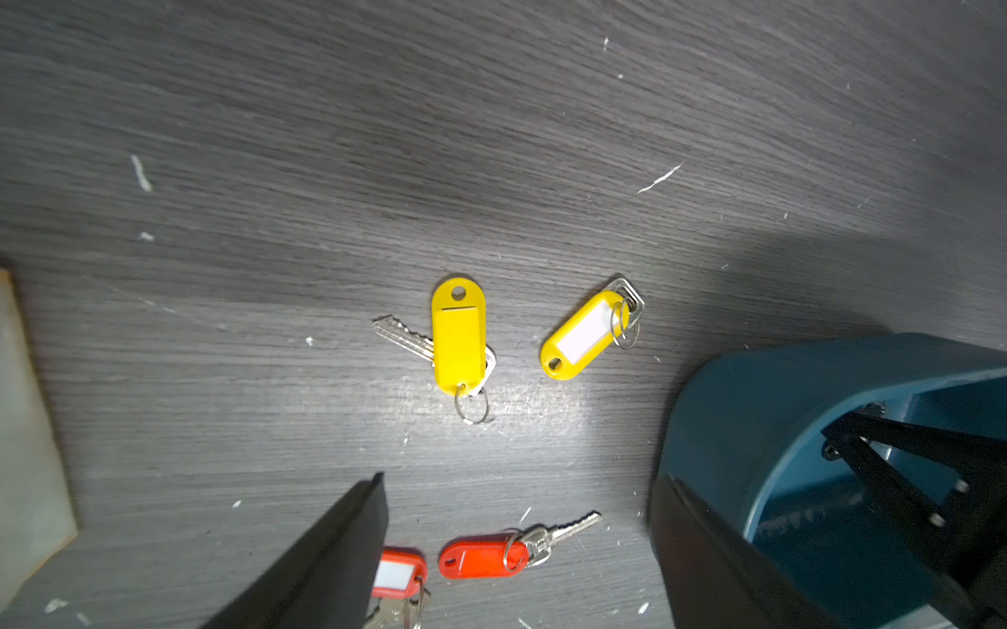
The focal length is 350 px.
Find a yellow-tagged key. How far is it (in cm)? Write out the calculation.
Position in the image: (599, 324)
Opposite edges: (546, 372), (641, 298)
Size in the image = √((641 − 546)² + (372 − 298)²) = 120 px
True size ≈ 5.6 cm
Depth = focal length × true size / size in the image = 350 × 5.6 / 120 = 16.3 cm
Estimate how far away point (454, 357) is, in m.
0.148
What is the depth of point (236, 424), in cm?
13.4
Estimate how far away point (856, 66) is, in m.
0.173
